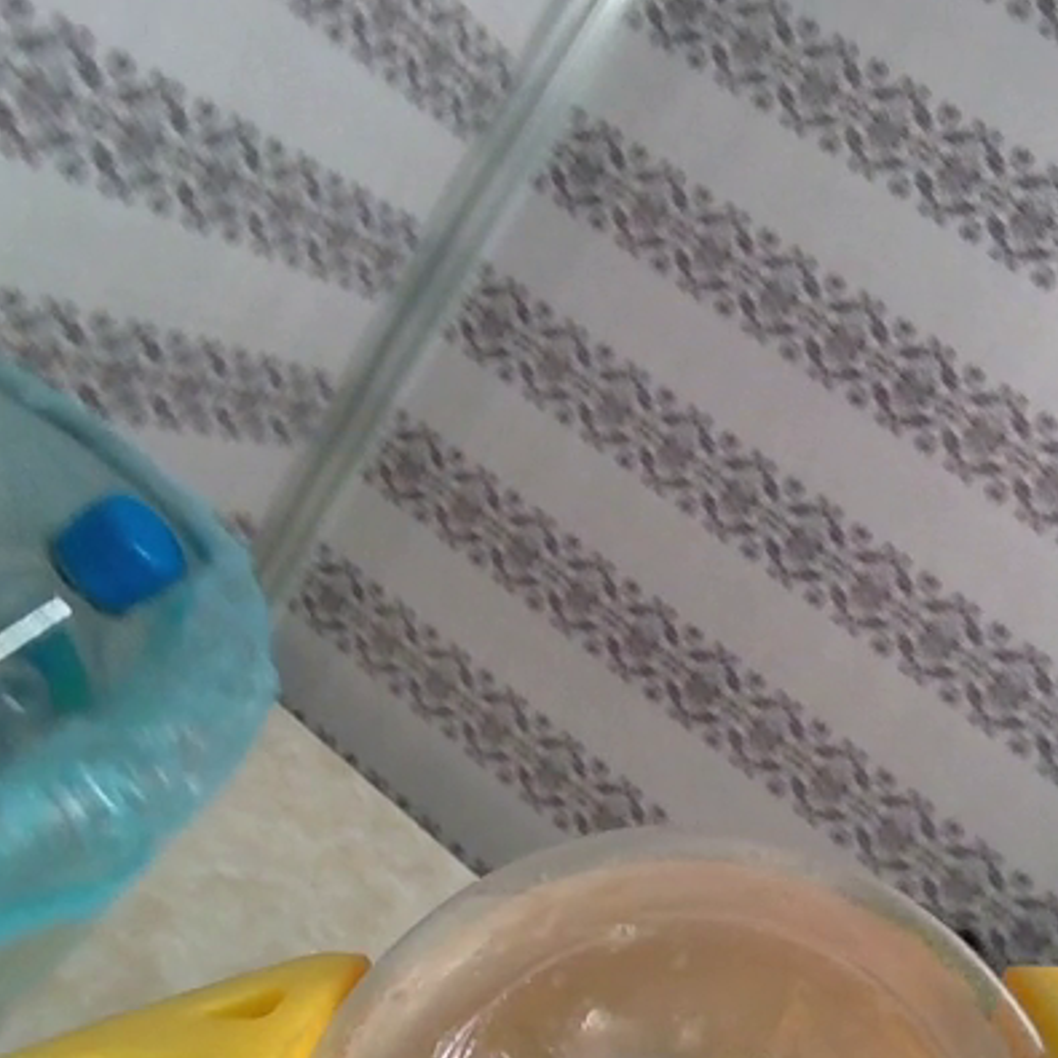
- gripper opening for the blue cap (m): 0.030
